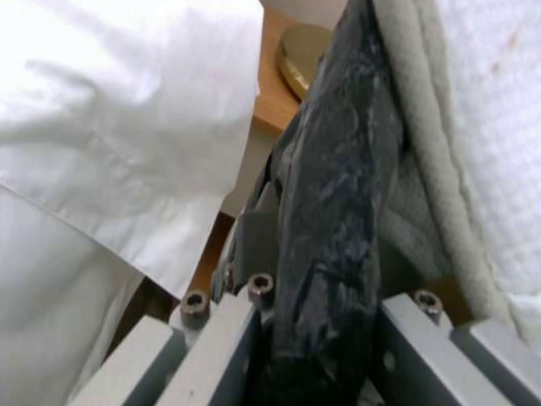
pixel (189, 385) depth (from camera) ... 7 cm
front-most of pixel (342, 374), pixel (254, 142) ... Pixel (342, 374)
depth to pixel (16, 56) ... 19 cm
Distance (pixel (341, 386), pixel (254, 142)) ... 41 cm
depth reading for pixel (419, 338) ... 8 cm
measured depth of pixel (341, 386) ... 9 cm
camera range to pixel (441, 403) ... 7 cm
